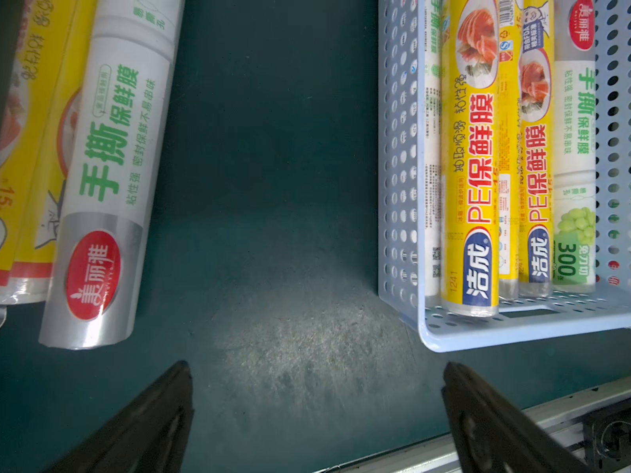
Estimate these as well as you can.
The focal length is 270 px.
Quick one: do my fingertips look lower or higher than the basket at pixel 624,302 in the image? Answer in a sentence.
The fingertips are lower in the image.
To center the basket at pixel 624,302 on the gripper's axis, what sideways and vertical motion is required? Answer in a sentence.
In the end effector's frame, pointing the fingers straight at the basket at pixel 624,302 calls for a shift of 29.4 centimetres to the right and 8.8 centimetres down.
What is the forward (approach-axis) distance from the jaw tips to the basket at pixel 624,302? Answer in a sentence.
To be level with the basket at pixel 624,302, the gripper must still advance 13.7 centimetres.
